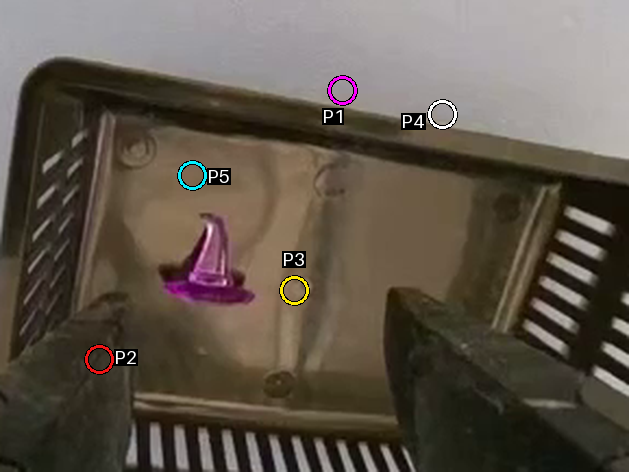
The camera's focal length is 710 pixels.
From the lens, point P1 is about 18.3 centimeters away.
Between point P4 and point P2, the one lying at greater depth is point P4.
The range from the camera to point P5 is 17.4 centimeters.
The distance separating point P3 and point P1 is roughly 5.4 centimeters.
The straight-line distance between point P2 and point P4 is 13.5 centimeters.
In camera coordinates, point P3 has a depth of 19.2 centimeters.
